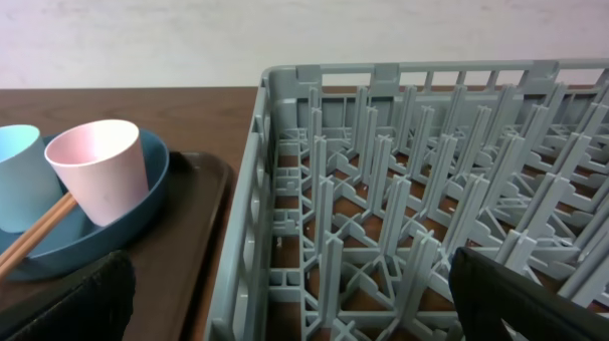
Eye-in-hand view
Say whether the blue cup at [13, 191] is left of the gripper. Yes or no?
Yes.
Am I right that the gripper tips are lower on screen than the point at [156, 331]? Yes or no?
No.
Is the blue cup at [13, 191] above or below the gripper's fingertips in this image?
Above.
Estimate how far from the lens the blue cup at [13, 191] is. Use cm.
27.7
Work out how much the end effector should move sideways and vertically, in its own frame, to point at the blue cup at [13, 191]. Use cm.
left by 23.4, down by 6.9
